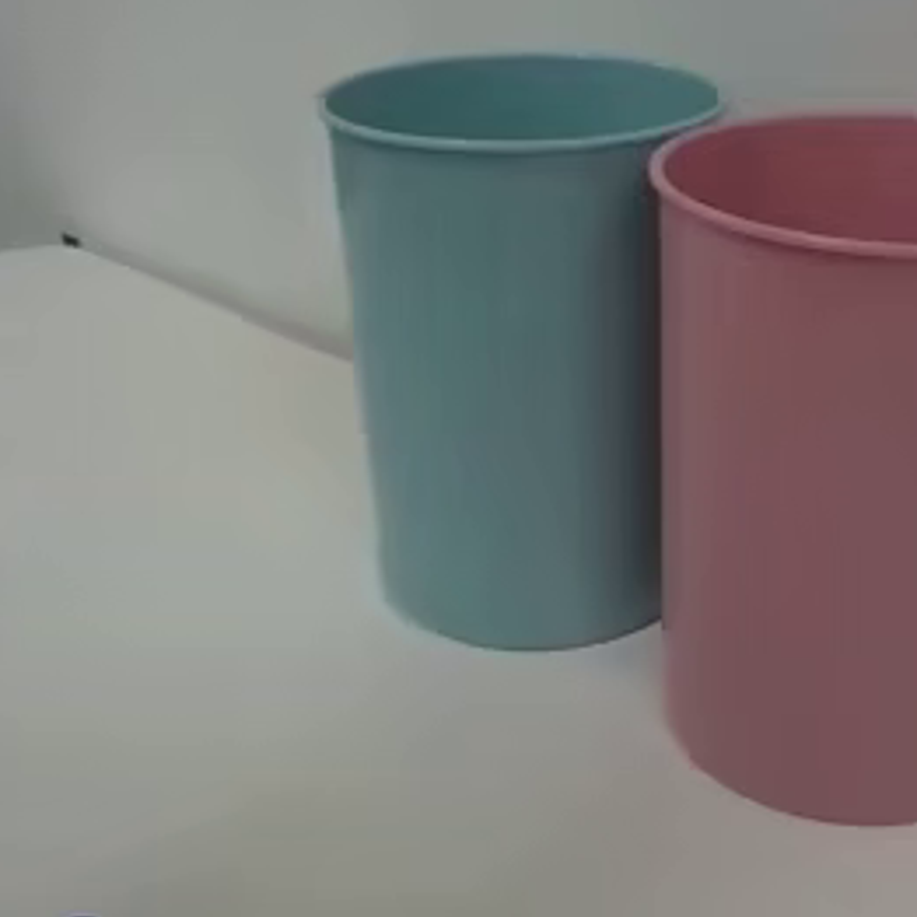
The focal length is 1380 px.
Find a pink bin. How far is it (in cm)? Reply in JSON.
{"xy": [876, 400], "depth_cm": 41.5}
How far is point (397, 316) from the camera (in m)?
0.54
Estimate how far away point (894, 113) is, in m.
0.52
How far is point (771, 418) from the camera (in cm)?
43.2
